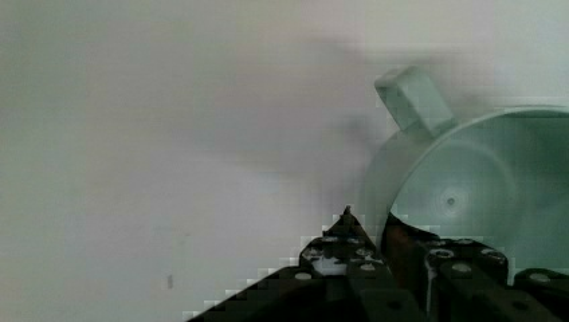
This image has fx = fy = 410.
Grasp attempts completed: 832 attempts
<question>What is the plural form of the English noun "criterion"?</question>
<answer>Criteria</answer>
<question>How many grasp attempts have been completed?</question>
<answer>832 attempts</answer>
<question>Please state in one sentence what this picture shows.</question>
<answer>The picture shows a pale, empty mug on a plain light surface, with the dark jaws of a gripper positioned at its edge.</answer>
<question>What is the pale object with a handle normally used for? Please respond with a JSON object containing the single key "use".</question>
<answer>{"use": "holding beverages for drinking"}</answer>
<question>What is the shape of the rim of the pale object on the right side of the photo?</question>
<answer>The rim is round.</answer>
<question>how far behind pixel <451, 283>, depth-wise, is pixel <42, 172>? Answer in inches.</question>
<answer>Pixel <42, 172> is 4.0 in farther back.</answer>
